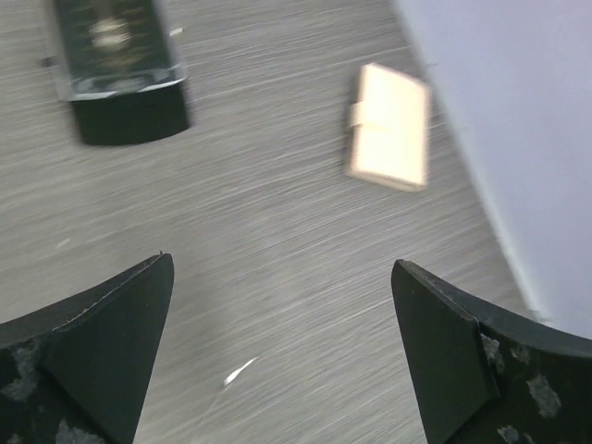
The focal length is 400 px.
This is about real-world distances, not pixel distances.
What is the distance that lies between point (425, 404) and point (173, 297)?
23.4 cm

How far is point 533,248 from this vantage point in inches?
15.63

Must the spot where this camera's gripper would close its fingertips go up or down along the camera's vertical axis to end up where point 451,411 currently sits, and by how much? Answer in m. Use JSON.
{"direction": "down", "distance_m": 0.029}

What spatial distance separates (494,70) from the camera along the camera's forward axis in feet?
1.257

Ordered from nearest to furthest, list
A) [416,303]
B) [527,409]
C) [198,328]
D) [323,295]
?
[527,409] < [416,303] < [198,328] < [323,295]

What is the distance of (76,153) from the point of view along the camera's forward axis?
1.019 ft

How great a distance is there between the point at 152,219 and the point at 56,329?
245 millimetres

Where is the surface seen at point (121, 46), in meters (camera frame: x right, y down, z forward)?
(-0.105, -0.105, 0.237)

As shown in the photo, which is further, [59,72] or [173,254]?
[173,254]

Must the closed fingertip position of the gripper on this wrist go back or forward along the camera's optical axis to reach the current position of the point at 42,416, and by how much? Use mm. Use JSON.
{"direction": "back", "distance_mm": 78}

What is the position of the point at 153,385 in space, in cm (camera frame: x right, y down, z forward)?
(-10.6, 12.1, 29.1)

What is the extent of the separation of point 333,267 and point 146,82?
0.206 metres

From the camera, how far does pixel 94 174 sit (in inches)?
12.25

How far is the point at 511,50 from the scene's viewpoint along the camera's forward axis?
1.182 feet

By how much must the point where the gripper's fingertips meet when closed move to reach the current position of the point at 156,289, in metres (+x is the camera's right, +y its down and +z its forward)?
(-0.040, 0.006, -0.015)

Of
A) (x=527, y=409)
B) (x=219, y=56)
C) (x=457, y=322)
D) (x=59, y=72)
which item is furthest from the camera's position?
(x=219, y=56)

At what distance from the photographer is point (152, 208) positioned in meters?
0.318

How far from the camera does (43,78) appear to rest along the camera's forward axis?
0.316m

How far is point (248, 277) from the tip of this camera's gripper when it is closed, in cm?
18.3

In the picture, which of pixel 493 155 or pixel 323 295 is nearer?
pixel 323 295

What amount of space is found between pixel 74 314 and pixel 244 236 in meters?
0.243

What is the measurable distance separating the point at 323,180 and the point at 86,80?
20.2 cm

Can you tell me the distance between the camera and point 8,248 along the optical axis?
284mm

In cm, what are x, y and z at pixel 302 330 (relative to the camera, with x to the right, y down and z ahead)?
(0.6, 9.0, 33.0)

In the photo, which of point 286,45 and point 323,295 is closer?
point 323,295

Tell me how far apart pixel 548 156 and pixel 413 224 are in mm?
131

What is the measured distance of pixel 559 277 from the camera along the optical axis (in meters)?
0.386
